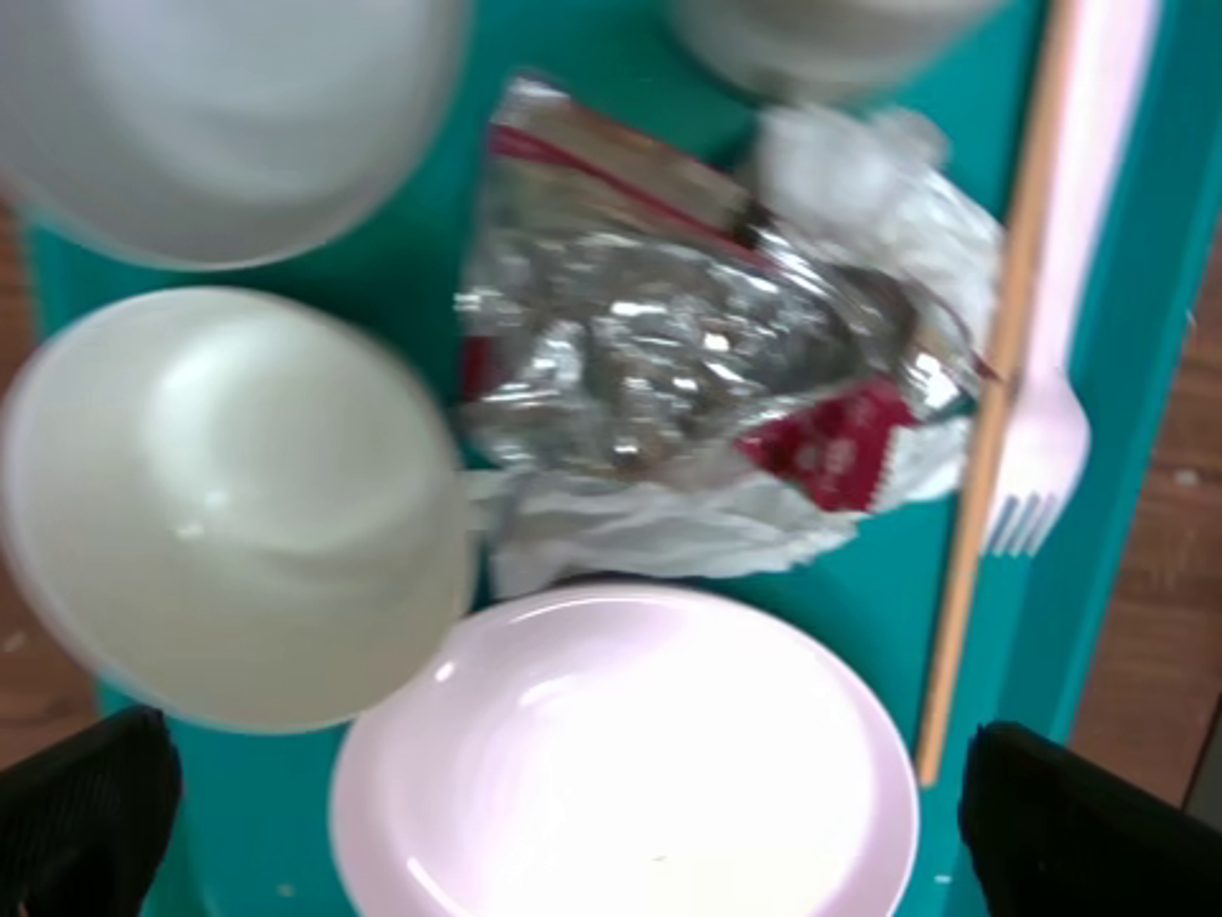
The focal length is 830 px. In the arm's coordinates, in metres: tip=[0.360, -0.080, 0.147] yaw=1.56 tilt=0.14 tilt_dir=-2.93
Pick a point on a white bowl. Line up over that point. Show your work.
White bowl: pixel (635, 760)
Spot straight below the gripper: (585, 443)
Error right in the picture: about 0.017 m
Error up in the picture: about -0.118 m
Picture right, in the arm's axes = (cos(yaw), sin(yaw)) = (cos(1.56), sin(1.56)) = (0.011, 1.000)
Picture up, in the arm's axes = (-sin(yaw), cos(yaw)) = (-1.000, 0.011)
Move = error right * picture right + error up * picture up = 0.017 * (0.011, 1.000) + (-0.118) * (-1.000, 0.011) = (0.118, 0.016) m
Goal = tip + move = (0.360, -0.080) + (0.118, 0.016) = (0.478, -0.064) m
Length of the move = sqrt(0.118^2 + 0.016^2) = 0.119 m
Lined up already (within 0.02 m)? 0.119 >= 0.02, so no
